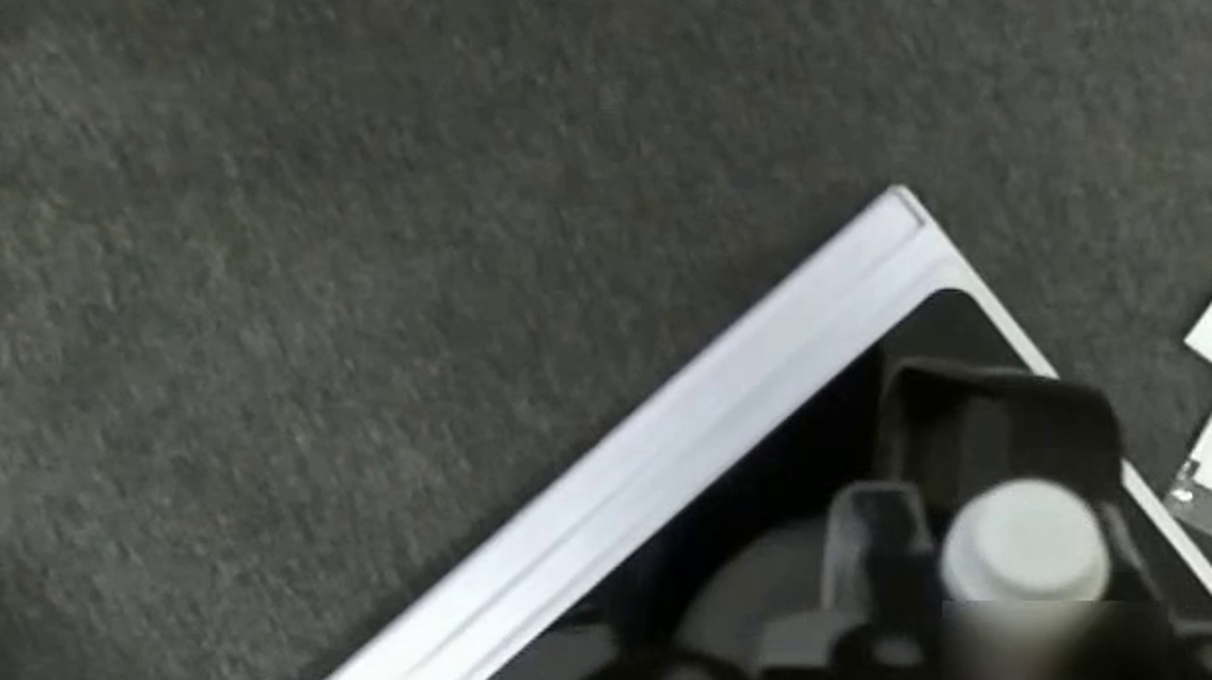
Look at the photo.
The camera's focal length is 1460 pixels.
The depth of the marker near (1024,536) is 14 cm.
